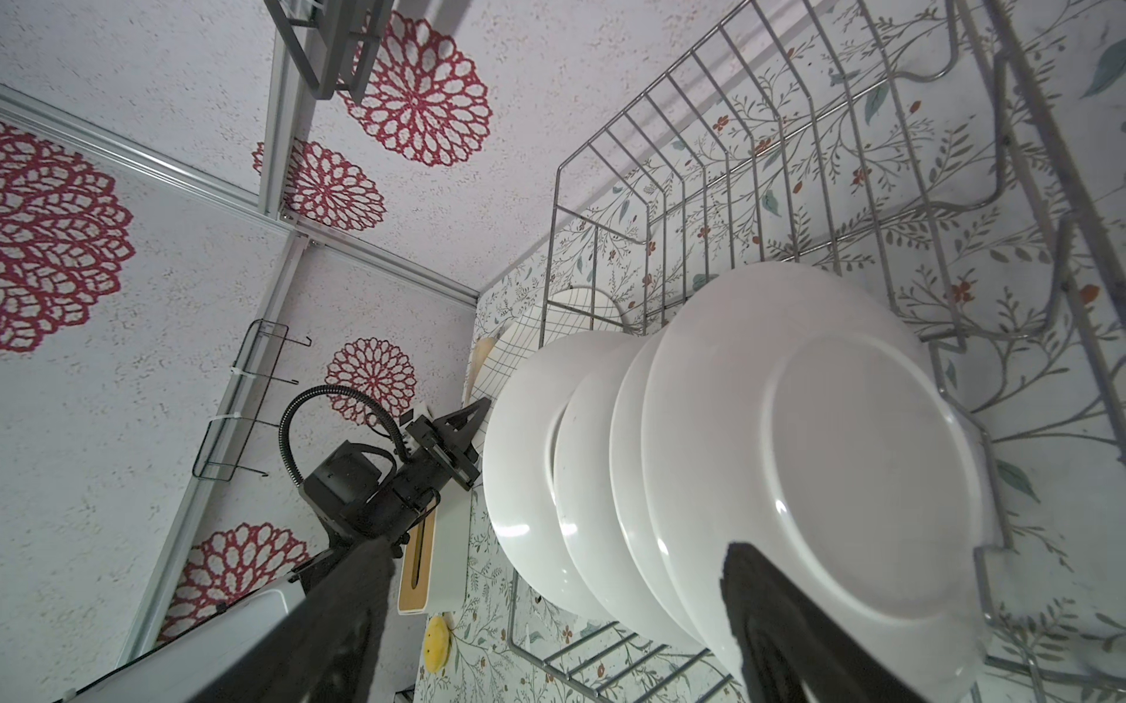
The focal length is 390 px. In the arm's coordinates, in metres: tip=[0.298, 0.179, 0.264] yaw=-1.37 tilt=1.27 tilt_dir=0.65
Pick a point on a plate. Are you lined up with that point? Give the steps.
Plate: at (795, 403)
Spot straight below the gripper: (918, 589)
Error right in the picture ≈ 0.022 m (as if seen from straight overhead; perspective puts the point's pixel left of the landing spot)
Error up in the picture ≈ 0.060 m
Picture right, in the arm's axes = (cos(yaw), sin(yaw)) = (cos(-1.37), sin(-1.37)) = (0.199, -0.980)
Picture up, in the arm's axes = (-sin(yaw), cos(yaw)) = (0.980, 0.199)
Move = error right * picture right + error up * picture up = 0.022 * (0.199, -0.980) + 0.060 * (0.980, 0.199) = (0.063, -0.010) m
New position = tip + move = (0.298, 0.179) + (0.063, -0.010) = (0.361, 0.169) m
Length of the move = sqrt(0.063^2 + (-0.010)^2) = 0.064 m
Lined up (within 0.02 m)? 0.064 >= 0.02, so no
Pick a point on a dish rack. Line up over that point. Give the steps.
Dish rack: at (698, 188)
Spot straight below the gripper: (918, 589)
Error right in the picture ≈ -0.049 m
Error up in the picture ≈ 0.365 m
Picture right, in the arm's axes = (cos(yaw), sin(yaw)) = (cos(-1.37), sin(-1.37)) = (0.199, -0.980)
Picture up, in the arm's axes = (-sin(yaw), cos(yaw)) = (0.980, 0.199)
Move = error right * picture right + error up * picture up = -0.049 * (0.199, -0.980) + 0.365 * (0.980, 0.199) = (0.348, 0.121) m
New position = tip + move = (0.298, 0.179) + (0.348, 0.121) = (0.646, 0.300) m
Length of the move = sqrt(0.348^2 + 0.121^2) = 0.368 m
Lined up already (within 0.02 m)? 0.368 >= 0.02, so no
